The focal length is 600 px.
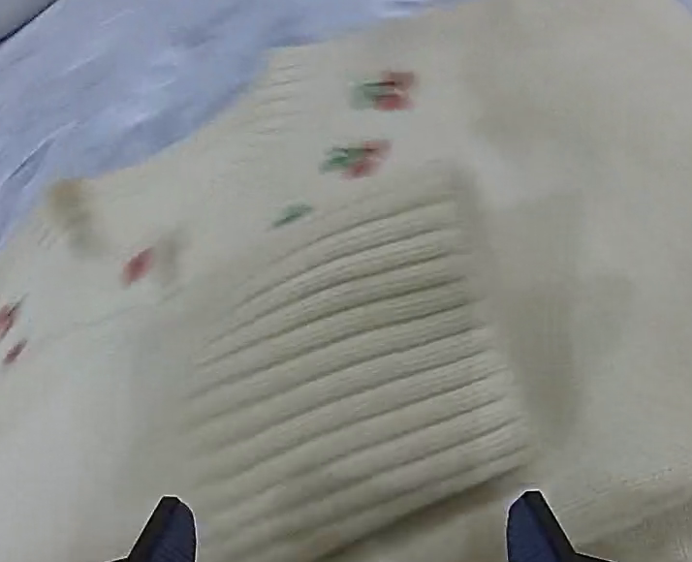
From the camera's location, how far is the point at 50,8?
68.4cm

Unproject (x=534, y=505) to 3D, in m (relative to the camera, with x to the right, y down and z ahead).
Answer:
(0.036, 0.041, 0.104)

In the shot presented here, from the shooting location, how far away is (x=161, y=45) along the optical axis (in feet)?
1.423

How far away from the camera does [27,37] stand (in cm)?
66.3

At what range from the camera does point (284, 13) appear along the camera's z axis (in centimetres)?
37.1

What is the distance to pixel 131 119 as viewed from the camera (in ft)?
1.278

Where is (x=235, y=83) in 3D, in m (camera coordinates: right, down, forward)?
(-0.066, -0.121, 0.349)

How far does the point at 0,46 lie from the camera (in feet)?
2.358

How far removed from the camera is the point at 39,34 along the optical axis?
639 mm

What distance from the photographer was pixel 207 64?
37.9 cm

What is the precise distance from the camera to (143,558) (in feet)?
0.298

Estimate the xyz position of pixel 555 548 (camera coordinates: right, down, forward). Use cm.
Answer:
(3.6, 4.4, 9.0)
